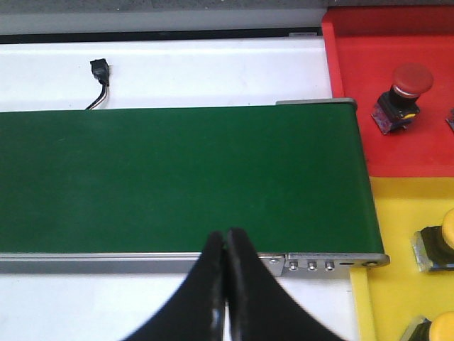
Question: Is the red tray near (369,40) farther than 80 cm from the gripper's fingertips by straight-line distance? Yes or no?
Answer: no

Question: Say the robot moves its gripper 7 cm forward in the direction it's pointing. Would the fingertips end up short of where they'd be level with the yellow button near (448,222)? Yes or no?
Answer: yes

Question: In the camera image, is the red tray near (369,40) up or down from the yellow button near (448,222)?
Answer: up

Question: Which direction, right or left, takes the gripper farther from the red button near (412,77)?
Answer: left

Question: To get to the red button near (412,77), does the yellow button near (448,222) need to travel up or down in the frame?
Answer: up

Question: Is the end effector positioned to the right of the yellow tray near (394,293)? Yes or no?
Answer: no

